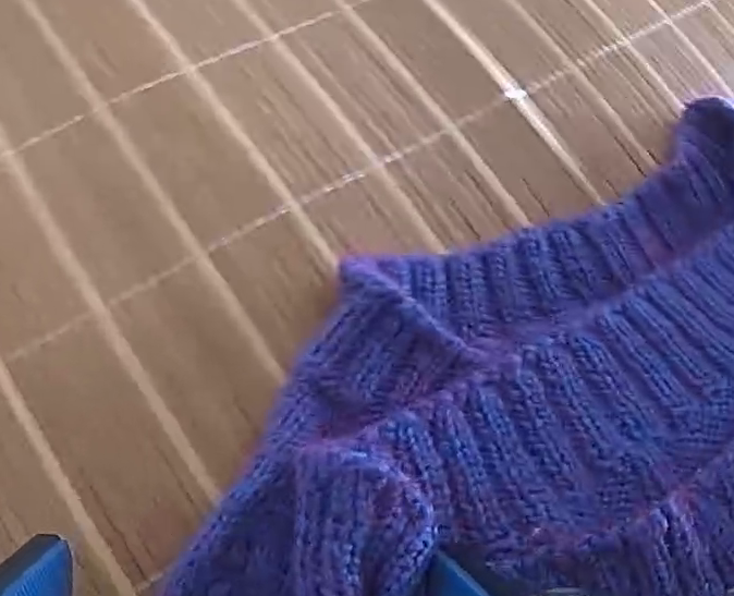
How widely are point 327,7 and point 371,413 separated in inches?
4.77

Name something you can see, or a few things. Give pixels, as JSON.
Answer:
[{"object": "purple sweater", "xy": [684, 430]}]

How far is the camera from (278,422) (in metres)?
0.181

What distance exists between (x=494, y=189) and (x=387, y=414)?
73mm

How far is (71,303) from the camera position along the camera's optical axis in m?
0.181

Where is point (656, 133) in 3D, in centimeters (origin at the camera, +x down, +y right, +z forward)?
(-5.4, 9.2, 24.3)

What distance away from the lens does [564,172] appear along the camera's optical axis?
0.748ft

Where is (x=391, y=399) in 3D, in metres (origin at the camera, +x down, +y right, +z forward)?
(0.024, 0.006, 0.190)

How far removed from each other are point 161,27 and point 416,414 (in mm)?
128

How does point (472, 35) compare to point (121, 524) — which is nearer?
point (121, 524)

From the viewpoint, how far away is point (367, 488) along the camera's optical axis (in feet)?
0.520

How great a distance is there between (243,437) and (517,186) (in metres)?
0.103

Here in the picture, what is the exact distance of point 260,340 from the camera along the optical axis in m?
0.189

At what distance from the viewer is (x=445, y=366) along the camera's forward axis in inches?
7.63

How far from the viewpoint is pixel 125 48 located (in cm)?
21.1

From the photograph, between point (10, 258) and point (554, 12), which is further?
point (554, 12)

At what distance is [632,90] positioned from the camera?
9.67 inches
